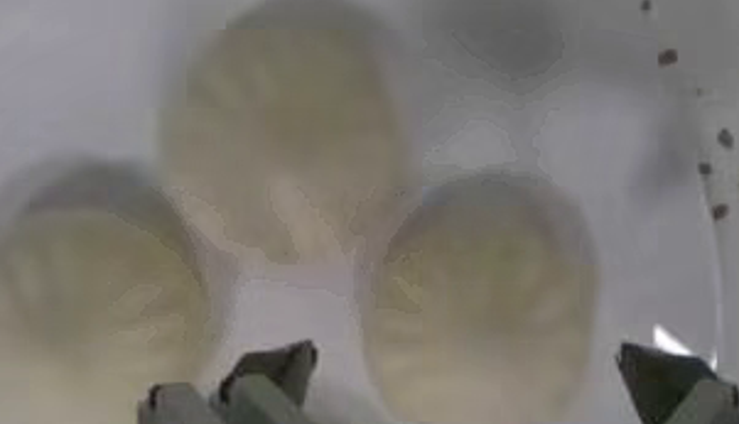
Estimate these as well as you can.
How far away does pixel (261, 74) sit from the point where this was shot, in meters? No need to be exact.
0.25 meters
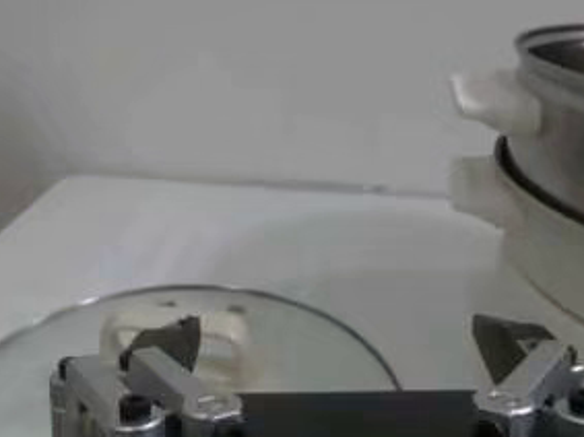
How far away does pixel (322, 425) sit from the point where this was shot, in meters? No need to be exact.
0.16 meters
